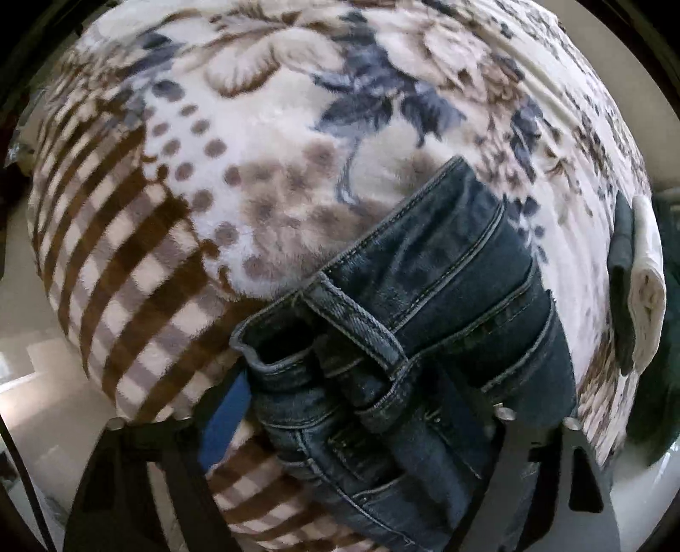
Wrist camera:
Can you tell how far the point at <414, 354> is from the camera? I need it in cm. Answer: 12.3 centimetres
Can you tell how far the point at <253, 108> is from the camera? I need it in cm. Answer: 13.0 centimetres
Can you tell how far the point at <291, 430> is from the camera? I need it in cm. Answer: 12.3 centimetres
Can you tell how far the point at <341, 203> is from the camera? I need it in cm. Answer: 14.1 centimetres
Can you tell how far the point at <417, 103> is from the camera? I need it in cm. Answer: 15.6 centimetres
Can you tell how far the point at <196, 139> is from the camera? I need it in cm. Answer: 12.1 centimetres
